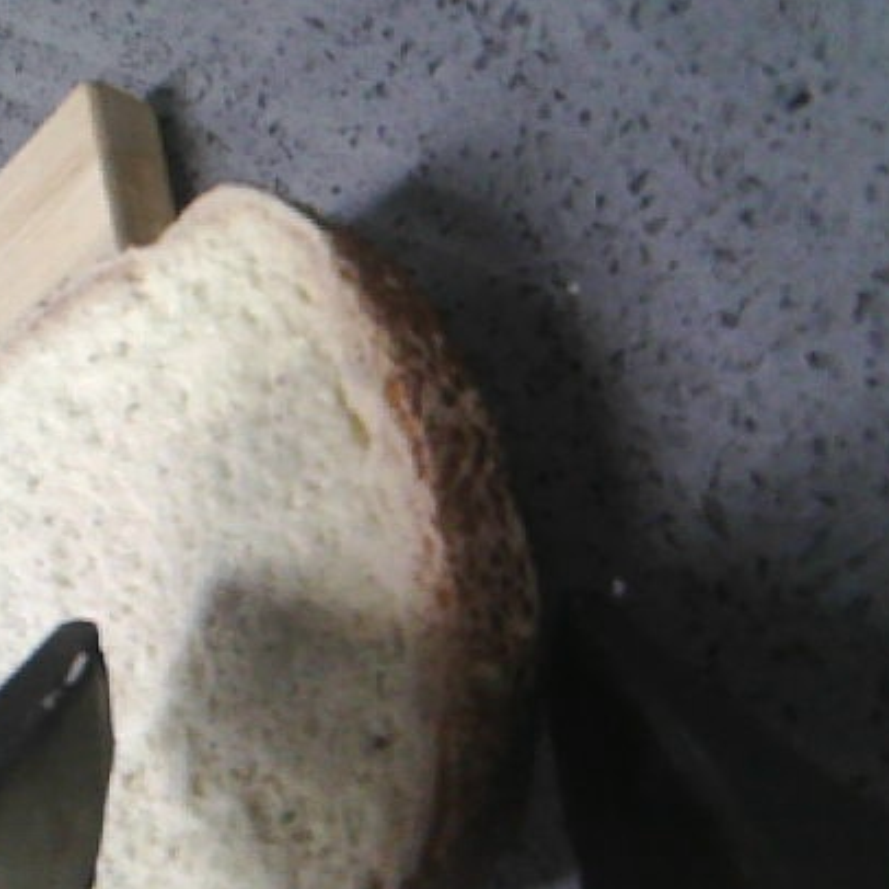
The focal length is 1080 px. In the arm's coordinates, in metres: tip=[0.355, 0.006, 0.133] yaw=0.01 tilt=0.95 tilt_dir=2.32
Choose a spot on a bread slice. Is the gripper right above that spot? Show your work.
Bread slice: pixel (228, 456)
Where the gripper would land: (344, 689)
Error right in the picture ≈ -0.016 m
Error up in the picture ≈ 0.028 m
Picture right, in the arm's axes = (cos(yaw), sin(yaw)) = (cos(0.01), sin(0.01)) = (1.000, 0.010)
Picture up, in the arm's axes = (-sin(yaw), cos(yaw)) = (-0.010, 1.000)
Move = error right * picture right + error up * picture up = -0.016 * (1.000, 0.010) + 0.028 * (-0.010, 1.000) = (-0.016, 0.028) m
Goal = tip + move = (0.355, 0.006) + (-0.016, 0.028) = (0.339, 0.034) m
Distance to move = sqrt((-0.016)^2 + 0.028^2) = 0.032 m
Lined up (within 0.02 m)? 0.032 >= 0.02, so no
